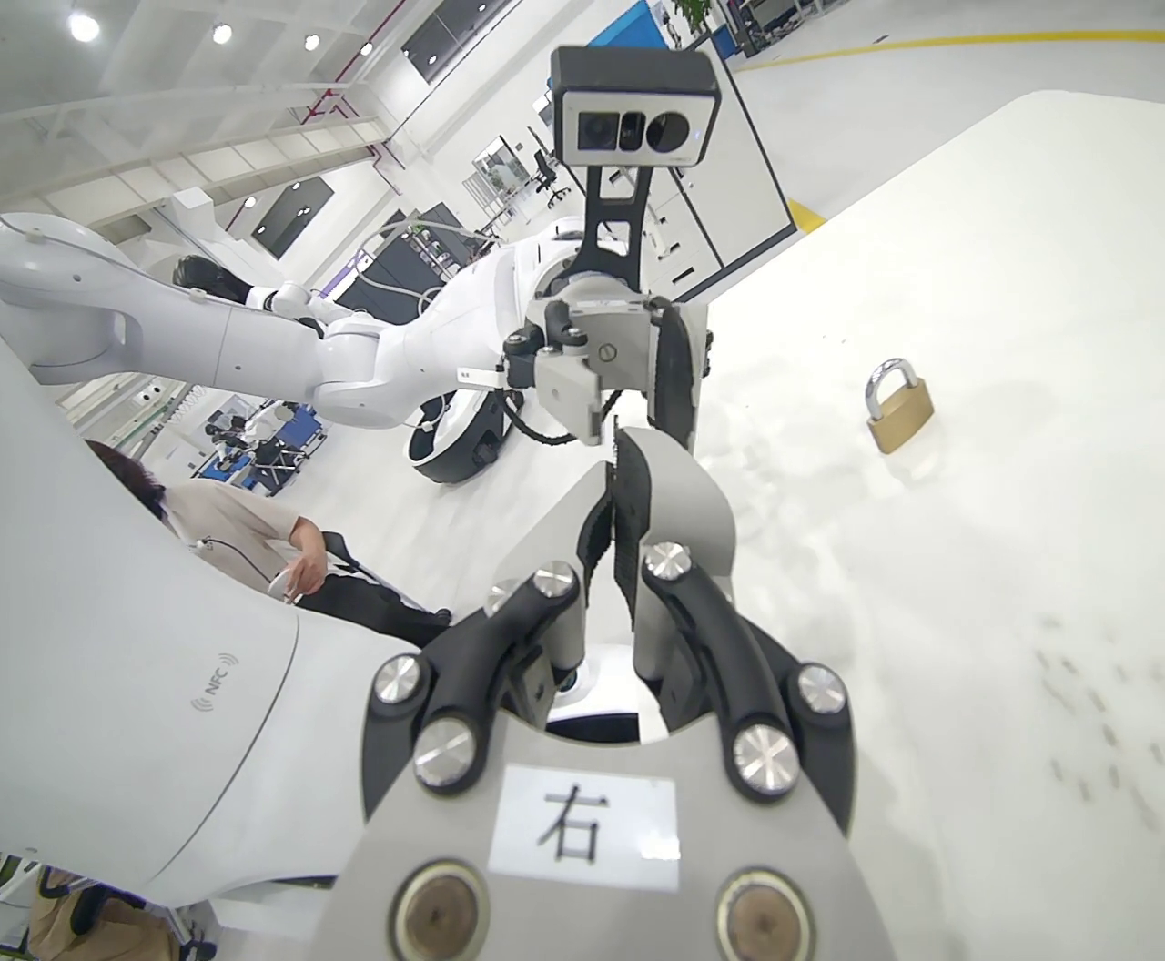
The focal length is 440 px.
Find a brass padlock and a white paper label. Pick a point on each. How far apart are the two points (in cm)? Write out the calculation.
Brass padlock: at (907, 409), depth ≈ 27.7 cm
White paper label: at (564, 825), depth ≈ 5.3 cm
Offset in the image plane ≈ 22.3 cm
Depth offset = 27.7 − 5.3 = 22.4 cm
Distance = √(offset in the image plane² + depth offset²) = √(22.3² + 22.4²) = 31.6 cm
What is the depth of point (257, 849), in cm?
25.4
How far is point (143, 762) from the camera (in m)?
0.232
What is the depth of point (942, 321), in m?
0.328
